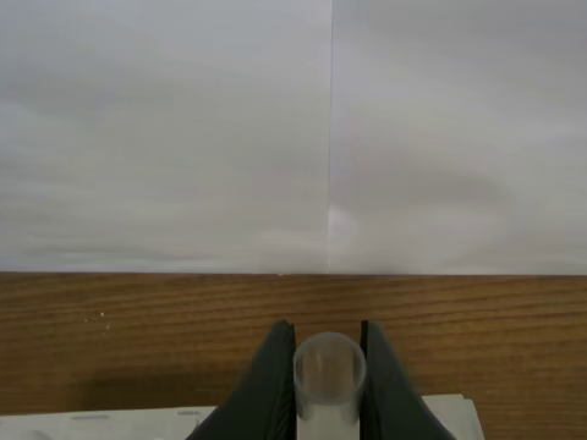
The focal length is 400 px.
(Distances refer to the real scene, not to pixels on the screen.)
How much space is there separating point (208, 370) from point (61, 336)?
0.105 meters

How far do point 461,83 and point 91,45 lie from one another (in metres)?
0.189

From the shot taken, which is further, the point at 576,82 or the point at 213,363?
the point at 213,363

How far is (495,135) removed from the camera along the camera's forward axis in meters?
0.217

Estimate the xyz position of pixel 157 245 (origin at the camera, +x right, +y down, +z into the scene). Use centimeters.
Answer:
(-9.7, 1.8, 29.8)

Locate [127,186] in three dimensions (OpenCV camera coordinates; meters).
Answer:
(-0.105, -0.021, 0.266)

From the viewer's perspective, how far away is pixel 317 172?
0.245 metres

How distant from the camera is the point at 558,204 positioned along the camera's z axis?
0.793ft

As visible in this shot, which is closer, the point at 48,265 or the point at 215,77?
the point at 215,77

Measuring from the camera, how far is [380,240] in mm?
274

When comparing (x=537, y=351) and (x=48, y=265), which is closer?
(x=537, y=351)

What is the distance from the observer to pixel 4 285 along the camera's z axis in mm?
314

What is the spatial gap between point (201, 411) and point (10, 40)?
20.2 centimetres

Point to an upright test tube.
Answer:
(330,373)

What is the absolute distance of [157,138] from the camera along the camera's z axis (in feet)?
0.791

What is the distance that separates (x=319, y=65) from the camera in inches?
8.04

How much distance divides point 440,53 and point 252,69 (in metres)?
0.095

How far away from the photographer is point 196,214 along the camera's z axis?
10.85 inches
